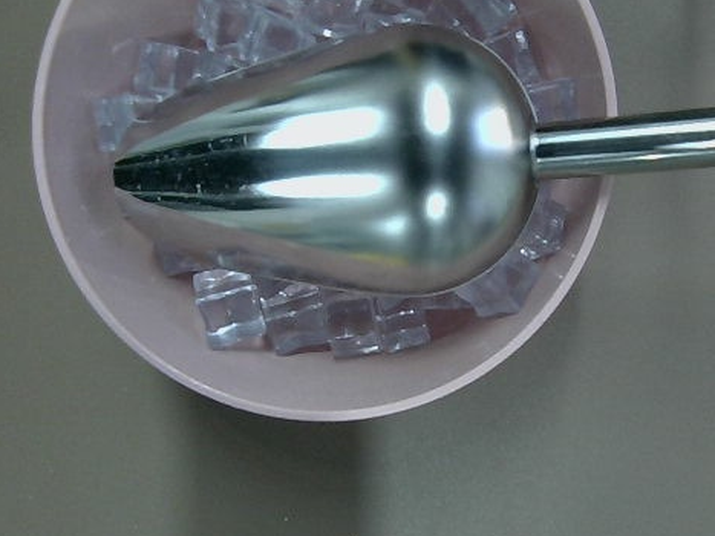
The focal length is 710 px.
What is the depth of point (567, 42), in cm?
26.1
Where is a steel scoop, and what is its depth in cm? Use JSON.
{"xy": [374, 164], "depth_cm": 23.0}
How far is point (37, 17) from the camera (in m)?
0.339
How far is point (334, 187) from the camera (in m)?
0.234
